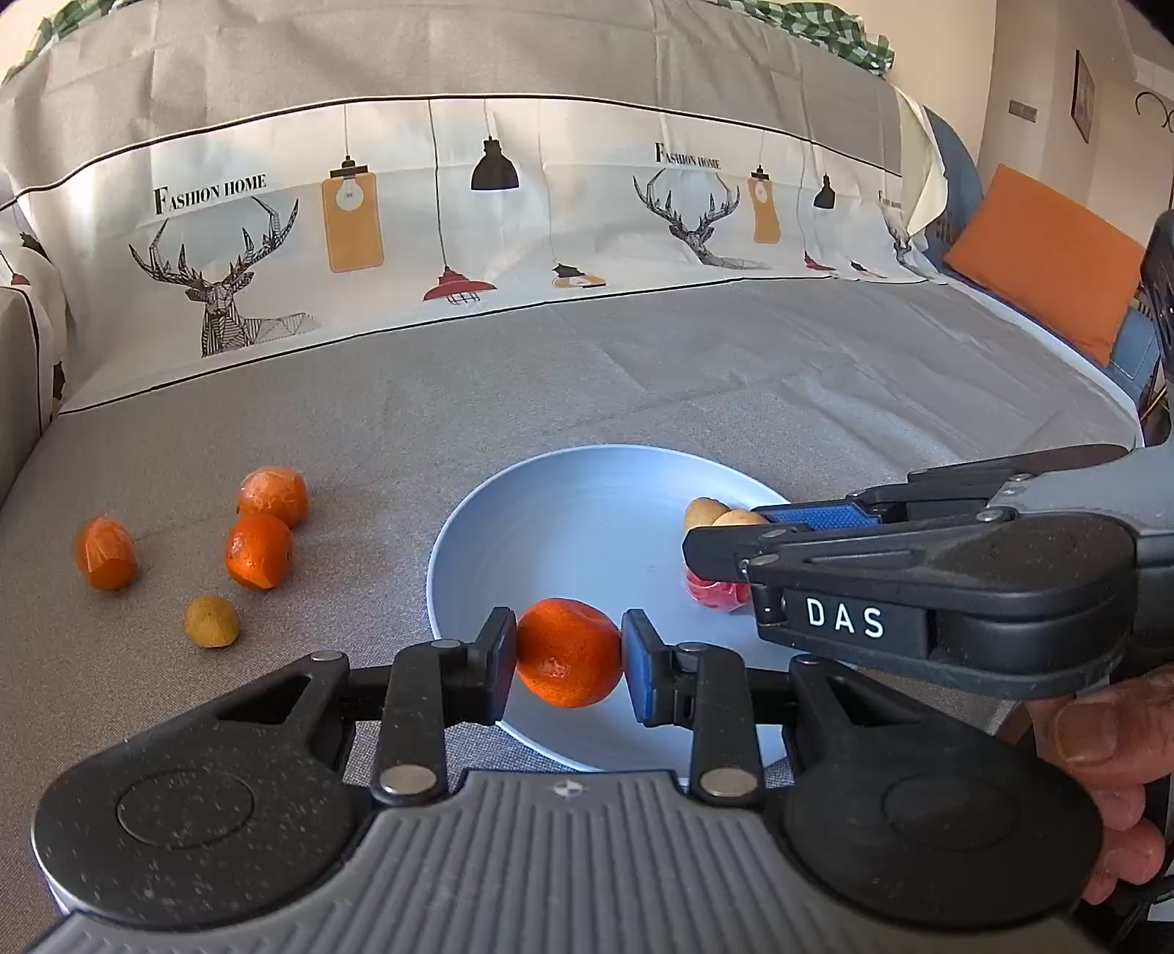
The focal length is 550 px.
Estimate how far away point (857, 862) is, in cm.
4.2
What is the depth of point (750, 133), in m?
0.678
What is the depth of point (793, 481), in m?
0.345
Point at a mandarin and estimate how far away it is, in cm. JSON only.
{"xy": [569, 652], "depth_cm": 13.6}
